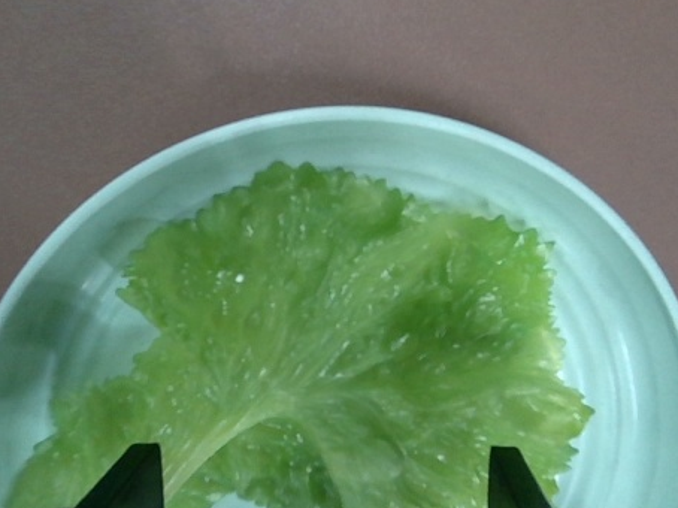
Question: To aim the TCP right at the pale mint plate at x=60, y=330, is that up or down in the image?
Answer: Up.

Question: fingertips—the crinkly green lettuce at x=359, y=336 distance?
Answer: Around 4.6 centimeters to the crinkly green lettuce at x=359, y=336.

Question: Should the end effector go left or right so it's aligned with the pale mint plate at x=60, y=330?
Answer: Left, judging by the image.

